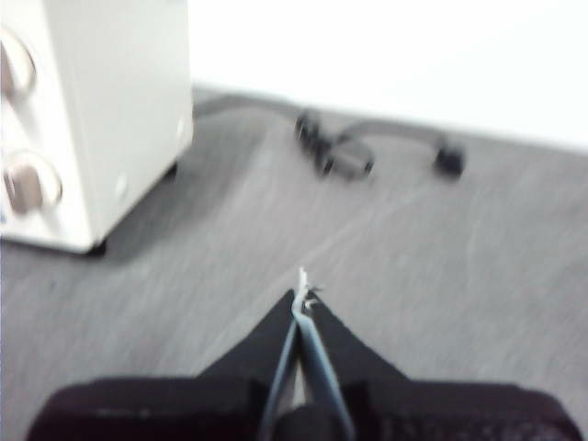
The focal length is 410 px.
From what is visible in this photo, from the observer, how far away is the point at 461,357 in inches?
11.41

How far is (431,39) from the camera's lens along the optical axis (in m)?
0.62

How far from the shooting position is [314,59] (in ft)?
2.21

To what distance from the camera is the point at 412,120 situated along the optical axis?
69.7 centimetres

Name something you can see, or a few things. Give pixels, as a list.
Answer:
- cord [367, 152]

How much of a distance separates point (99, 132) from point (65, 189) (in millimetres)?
44

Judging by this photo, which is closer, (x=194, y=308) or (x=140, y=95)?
(x=194, y=308)

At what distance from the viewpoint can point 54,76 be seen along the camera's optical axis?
0.23 metres

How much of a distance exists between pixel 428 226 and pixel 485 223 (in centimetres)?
6.8

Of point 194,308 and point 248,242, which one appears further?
point 248,242

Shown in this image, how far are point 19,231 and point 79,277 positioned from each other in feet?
0.17

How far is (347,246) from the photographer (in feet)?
1.26

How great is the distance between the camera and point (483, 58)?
623mm

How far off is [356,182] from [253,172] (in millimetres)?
124

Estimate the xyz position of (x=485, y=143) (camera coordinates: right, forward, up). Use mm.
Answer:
(288, 651, 118)

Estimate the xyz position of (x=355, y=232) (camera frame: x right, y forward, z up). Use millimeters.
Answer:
(53, 406, -13)

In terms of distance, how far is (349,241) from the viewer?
1.287 ft

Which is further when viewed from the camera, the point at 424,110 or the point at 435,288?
the point at 424,110
